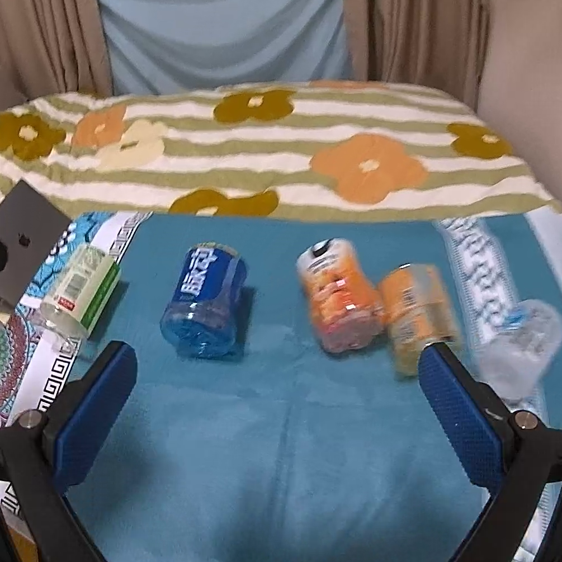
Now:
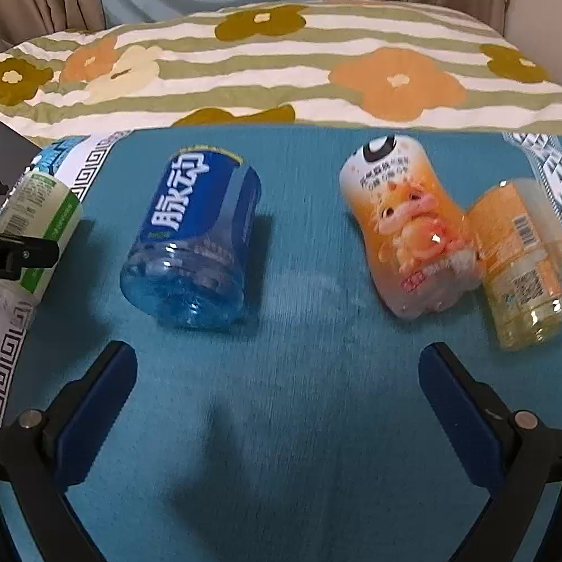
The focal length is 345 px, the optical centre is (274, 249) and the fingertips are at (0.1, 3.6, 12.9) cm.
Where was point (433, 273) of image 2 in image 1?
[344, 324]
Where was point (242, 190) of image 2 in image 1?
[235, 273]
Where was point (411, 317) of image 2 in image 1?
[337, 352]
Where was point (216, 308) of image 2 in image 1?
[217, 344]
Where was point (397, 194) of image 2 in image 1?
[327, 277]
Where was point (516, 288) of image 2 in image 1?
[399, 332]
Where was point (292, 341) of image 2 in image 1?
[263, 365]
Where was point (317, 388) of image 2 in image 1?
[278, 394]
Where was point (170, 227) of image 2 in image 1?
[193, 294]
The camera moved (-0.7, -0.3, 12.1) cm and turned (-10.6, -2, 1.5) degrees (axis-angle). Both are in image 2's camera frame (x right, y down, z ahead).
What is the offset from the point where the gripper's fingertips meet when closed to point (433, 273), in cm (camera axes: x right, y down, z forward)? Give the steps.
Match in image 1: (344, 324)
Lens distortion: too large to triangulate
Depth ≈ 13.9 cm
Right of the camera ≈ 7.0 cm
Down from the camera ≈ 1.1 cm
Offset = (right, down, depth) - fingertips = (7.0, 1.1, 13.9) - (0.1, 3.6, 12.9) = (6.9, -2.5, 1.0) cm
Between the fingers? no
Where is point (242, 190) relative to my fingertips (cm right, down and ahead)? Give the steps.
Match in image 1: (235, 273)
Lens distortion: small
Without the rotation = (235, 273) rotated by (10.6, 2, -1.5) degrees = (247, 210)
Shift in y = 210 - 190 = 20 px
Pixels from centre = 210 - 249 = -39 px
Depth = (focal length × move down - pixels from centre × move ahead) / shift = (345 × (-0.3) - (-39) × 12.1) / 20 = (-103.5 - (-471.9)) / 20 = 368.4 / 20 = 18.4 cm
Right of the camera = (x - centre x) × depth / focal length = (242 - 274) × 18.4 / 345 = -1.7 cm
Down from the camera = (y - centre y) × depth / focal length = (190 - 249) × 18.4 / 345 = -3.1 cm
Offset = (right, down, depth) - fingertips = (-1.7, -3.1, 18.4) - (0.1, 3.6, 12.9) = (-1.8, -6.7, 5.5) cm
Between the fingers? no
